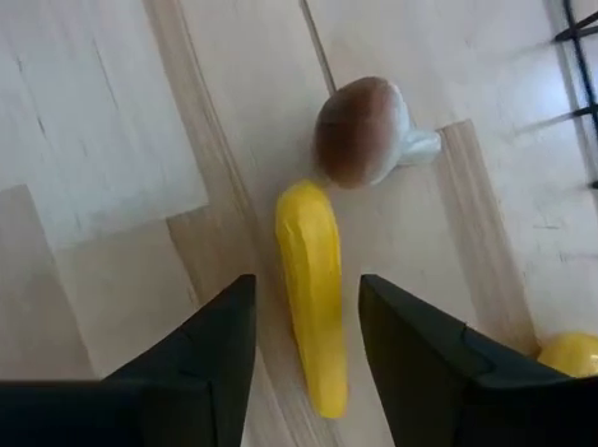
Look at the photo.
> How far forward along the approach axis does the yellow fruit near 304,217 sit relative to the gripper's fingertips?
About 0.8 cm along the axis.
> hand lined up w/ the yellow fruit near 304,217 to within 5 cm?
Yes
